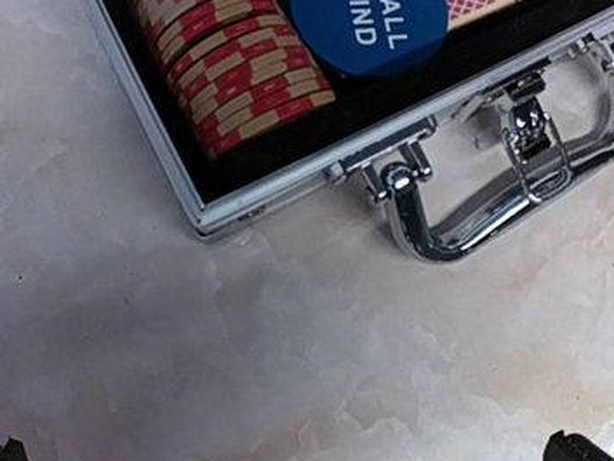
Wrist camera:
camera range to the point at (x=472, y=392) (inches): 7.2
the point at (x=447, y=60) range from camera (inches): 6.6
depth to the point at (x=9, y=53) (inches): 7.4
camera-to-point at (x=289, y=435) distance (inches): 6.9
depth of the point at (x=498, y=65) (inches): 6.7
